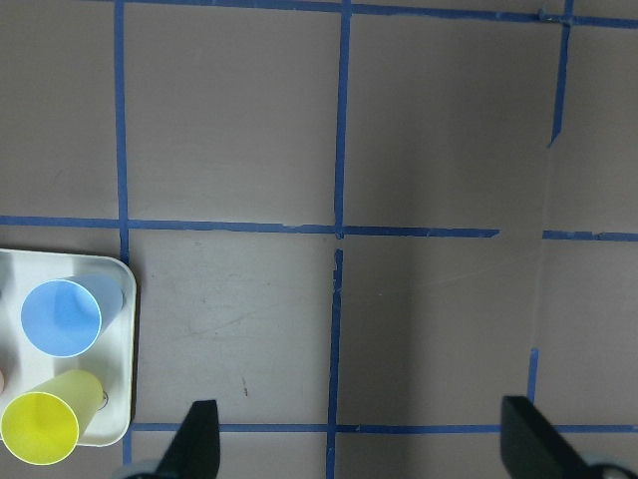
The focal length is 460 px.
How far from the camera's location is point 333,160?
51.6 cm

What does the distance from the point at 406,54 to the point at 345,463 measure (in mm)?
482

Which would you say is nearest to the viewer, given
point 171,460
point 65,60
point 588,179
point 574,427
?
point 171,460

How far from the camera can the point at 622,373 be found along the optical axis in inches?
22.23

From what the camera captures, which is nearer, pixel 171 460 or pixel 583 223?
pixel 171 460

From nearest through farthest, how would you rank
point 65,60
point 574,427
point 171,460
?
point 171,460
point 65,60
point 574,427

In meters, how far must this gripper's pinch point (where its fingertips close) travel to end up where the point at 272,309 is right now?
0.38

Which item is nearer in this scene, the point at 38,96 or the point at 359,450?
the point at 38,96

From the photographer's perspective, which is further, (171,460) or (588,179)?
(588,179)

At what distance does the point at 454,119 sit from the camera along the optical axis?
51.7cm

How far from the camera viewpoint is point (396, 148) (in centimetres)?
51.8

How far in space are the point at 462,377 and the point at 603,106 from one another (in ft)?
1.16

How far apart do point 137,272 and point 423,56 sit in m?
0.40

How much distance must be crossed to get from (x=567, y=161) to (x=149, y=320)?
0.51m

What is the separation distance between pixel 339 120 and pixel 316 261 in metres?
0.16

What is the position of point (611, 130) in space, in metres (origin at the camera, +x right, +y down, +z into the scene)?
(0.331, -0.127, 0.527)

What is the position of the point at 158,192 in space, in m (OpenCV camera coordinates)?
(-0.181, -0.055, 0.512)

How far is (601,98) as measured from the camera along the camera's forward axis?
0.52m

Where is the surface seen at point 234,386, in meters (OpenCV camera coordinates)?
(-0.102, 0.171, 0.543)

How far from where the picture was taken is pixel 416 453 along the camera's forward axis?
1.852ft

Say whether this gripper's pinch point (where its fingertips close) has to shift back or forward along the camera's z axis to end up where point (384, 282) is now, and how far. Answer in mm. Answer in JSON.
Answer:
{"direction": "forward", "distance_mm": 376}

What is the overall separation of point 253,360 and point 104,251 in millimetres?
209

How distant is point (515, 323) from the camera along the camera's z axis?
1.804 ft

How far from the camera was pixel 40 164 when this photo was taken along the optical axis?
0.50 meters

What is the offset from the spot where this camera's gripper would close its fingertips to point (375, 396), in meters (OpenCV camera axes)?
(0.051, 0.128, 0.393)

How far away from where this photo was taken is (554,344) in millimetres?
556

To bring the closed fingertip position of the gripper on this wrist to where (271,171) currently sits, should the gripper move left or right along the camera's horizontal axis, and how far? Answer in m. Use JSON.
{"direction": "left", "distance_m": 0.068}
